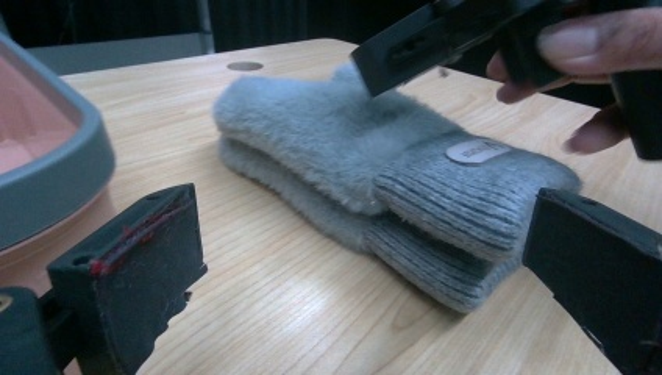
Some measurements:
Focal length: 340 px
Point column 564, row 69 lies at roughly 13.0 cm from the camera.
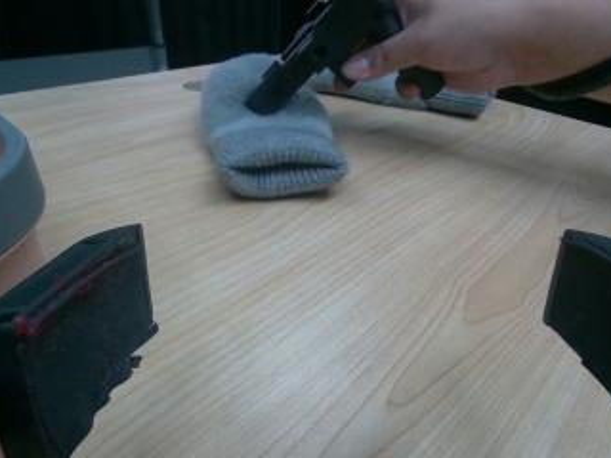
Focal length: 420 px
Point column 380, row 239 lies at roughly 23.5 cm from the camera.
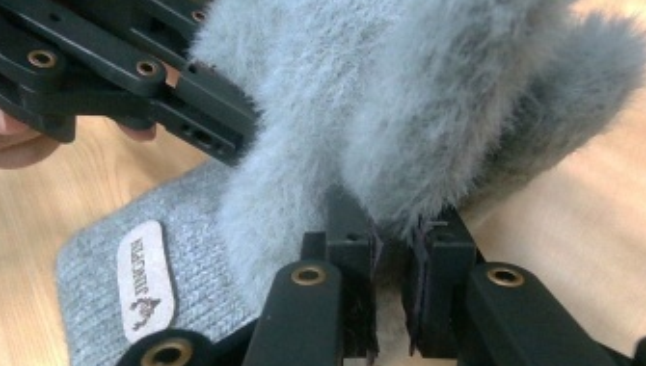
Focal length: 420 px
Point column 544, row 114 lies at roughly 8.1 cm from the camera.
